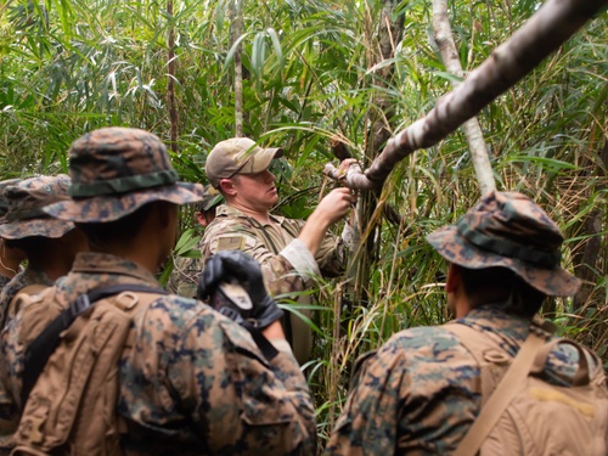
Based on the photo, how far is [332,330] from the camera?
3269 millimetres

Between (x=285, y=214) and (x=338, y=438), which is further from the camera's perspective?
(x=285, y=214)

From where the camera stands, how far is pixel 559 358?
6.12ft

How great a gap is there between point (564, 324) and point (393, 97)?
1340mm

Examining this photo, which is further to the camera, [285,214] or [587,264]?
[285,214]

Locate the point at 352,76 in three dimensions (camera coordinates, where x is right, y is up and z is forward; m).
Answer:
(0.24, 0.75, 3.83)

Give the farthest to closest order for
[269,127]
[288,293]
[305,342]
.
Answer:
[269,127], [305,342], [288,293]

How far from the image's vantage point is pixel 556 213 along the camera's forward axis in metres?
3.14

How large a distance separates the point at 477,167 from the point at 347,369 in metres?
1.12

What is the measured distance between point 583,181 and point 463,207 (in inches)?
24.7

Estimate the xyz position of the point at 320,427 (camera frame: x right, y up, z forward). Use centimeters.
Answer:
(7, -81, 315)

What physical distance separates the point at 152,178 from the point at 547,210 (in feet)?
6.41

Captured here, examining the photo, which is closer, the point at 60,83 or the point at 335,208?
the point at 335,208

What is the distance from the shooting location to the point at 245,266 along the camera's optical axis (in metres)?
1.96

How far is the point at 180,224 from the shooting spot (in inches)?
194

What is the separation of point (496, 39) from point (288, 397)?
223 cm

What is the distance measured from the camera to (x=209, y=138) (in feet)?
15.3

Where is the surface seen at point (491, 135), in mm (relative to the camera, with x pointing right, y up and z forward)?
(785, 387, 3257)

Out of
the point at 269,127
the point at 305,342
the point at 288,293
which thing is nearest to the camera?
the point at 288,293

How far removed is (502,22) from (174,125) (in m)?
2.25

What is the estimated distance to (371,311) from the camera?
111 inches

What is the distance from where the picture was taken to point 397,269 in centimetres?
306

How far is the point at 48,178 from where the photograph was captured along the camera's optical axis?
2.97 m
